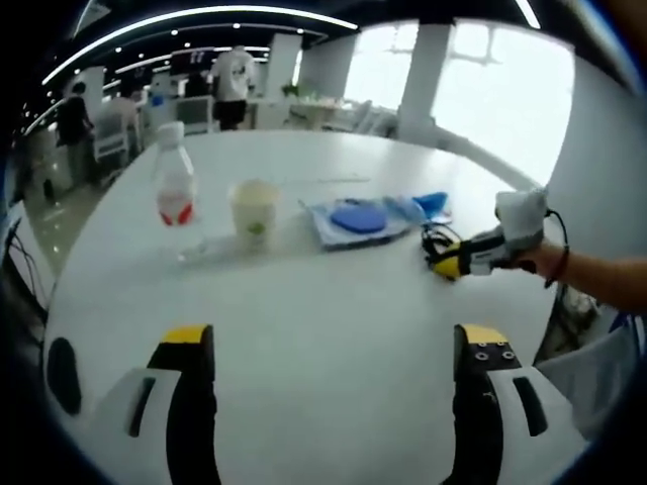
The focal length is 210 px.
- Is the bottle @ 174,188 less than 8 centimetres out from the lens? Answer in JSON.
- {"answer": false}
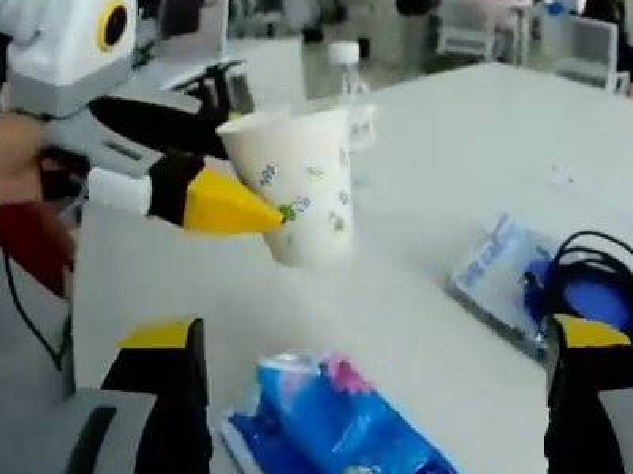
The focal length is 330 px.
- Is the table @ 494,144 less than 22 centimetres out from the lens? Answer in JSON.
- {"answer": false}
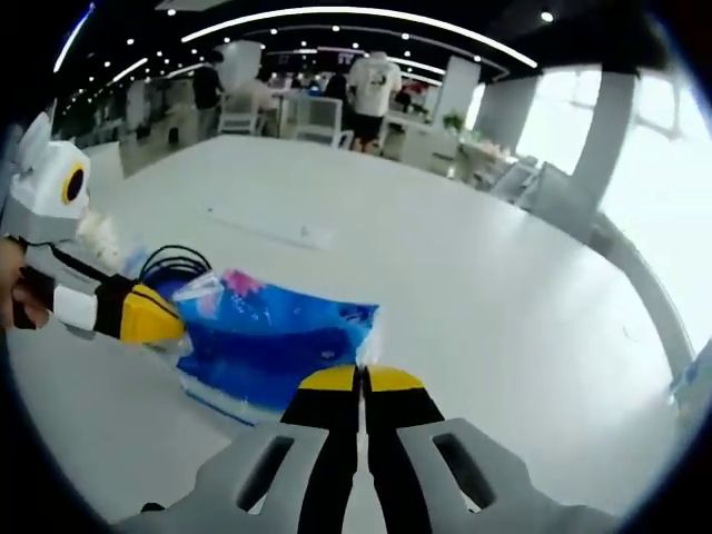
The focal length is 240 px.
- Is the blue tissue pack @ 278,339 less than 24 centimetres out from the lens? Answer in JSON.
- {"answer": true}
